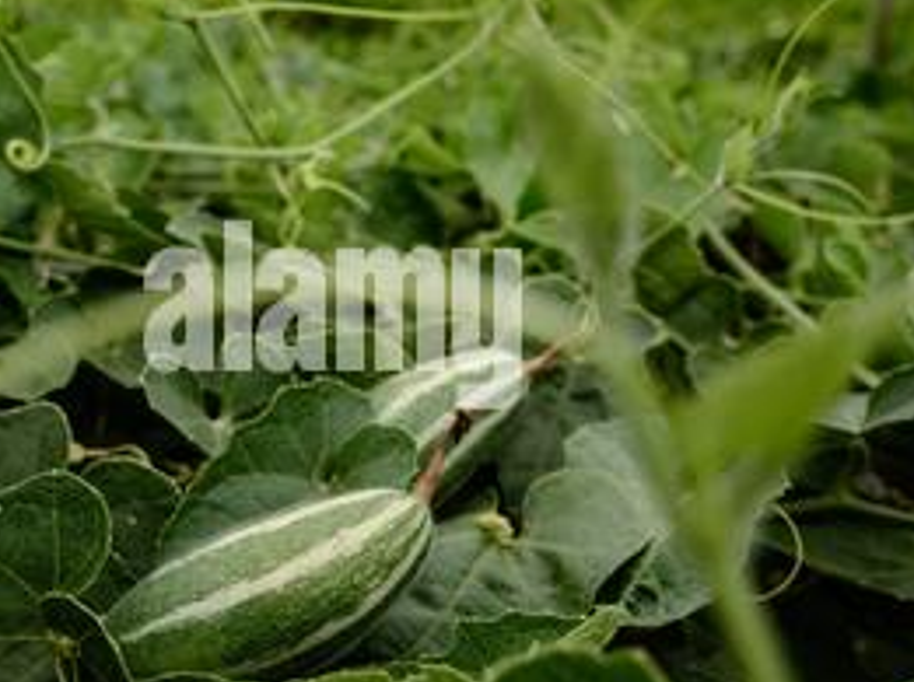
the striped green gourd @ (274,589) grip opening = 1.4 inches
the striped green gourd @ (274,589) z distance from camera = 15.0 inches
